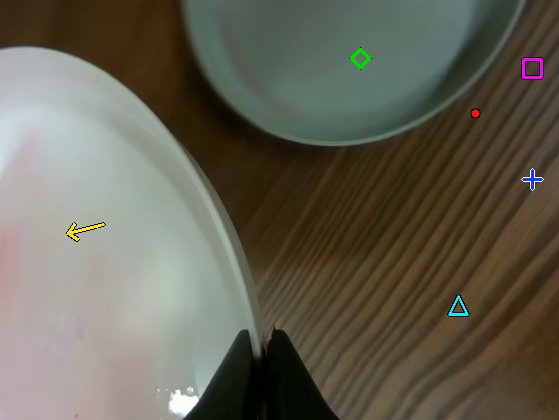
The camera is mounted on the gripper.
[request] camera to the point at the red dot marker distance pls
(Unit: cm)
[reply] 22.0 centimeters
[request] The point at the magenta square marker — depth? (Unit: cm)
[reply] 21.2 centimeters
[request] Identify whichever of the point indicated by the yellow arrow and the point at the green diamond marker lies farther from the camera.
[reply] the point at the green diamond marker
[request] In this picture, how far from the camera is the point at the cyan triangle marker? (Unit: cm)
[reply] 23.0 centimeters
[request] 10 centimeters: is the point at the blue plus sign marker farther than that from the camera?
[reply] yep
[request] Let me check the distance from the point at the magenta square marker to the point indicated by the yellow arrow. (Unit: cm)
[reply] 24.5 centimeters
